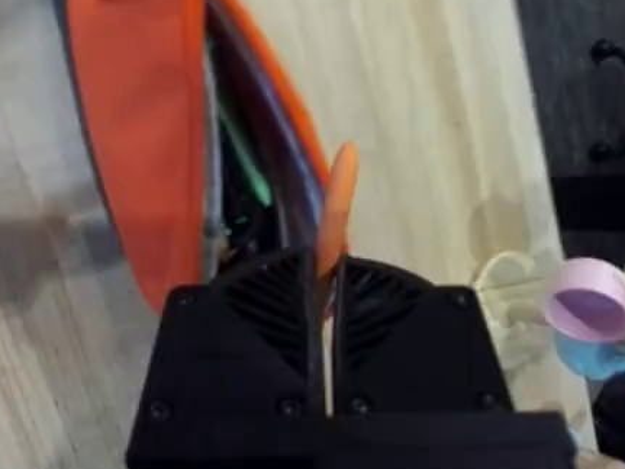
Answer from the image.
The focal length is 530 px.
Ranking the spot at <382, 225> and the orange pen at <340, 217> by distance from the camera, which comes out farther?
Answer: The spot at <382, 225>
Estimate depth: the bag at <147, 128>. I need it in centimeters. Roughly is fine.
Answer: About 23cm
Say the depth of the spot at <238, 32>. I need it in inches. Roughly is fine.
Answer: About 9in
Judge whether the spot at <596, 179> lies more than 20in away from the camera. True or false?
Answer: True
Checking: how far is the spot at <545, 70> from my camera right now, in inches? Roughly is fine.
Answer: About 75in
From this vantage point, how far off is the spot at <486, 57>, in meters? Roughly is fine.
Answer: About 0.44m
